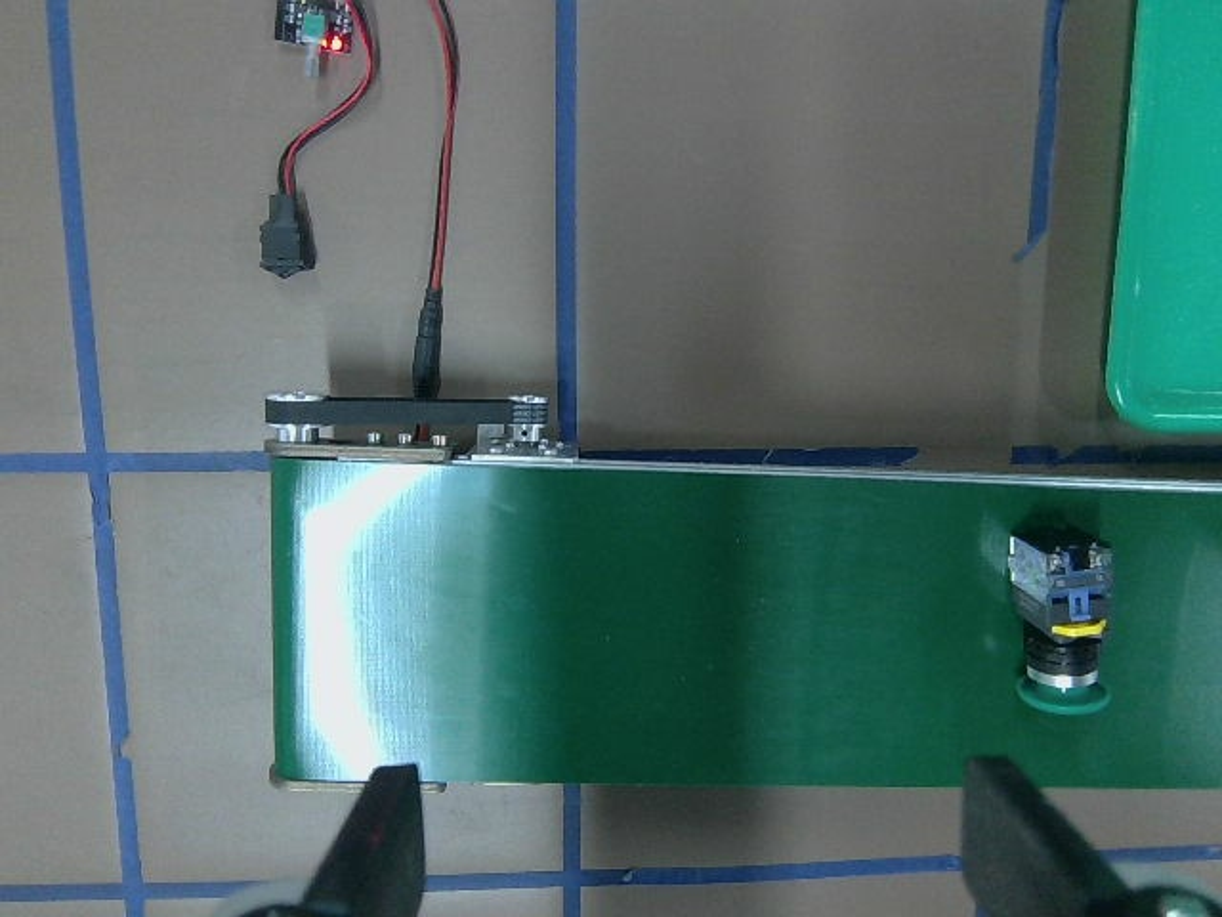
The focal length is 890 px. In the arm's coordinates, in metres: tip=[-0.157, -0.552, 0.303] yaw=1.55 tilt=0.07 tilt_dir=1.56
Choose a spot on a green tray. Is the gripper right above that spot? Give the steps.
Green tray: pixel (1165, 352)
Spot straight below the gripper: (612, 532)
Error right in the picture ~ 0.301 m
Error up in the picture ~ 0.073 m
Picture right, in the arm's axes = (cos(yaw), sin(yaw)) = (cos(1.55), sin(1.55)) = (0.021, 1.000)
Picture up, in the arm's axes = (-sin(yaw), cos(yaw)) = (-1.000, 0.021)
Move = error right * picture right + error up * picture up = 0.301 * (0.021, 1.000) + 0.073 * (-1.000, 0.021) = (-0.067, 0.303) m
New position = tip + move = (-0.157, -0.552) + (-0.067, 0.303) = (-0.224, -0.249) m
Distance to move = sqrt((-0.067)**2 + 0.303**2) = 0.310 m
Lined up (within 0.02 m)? 0.310 >= 0.02, so no
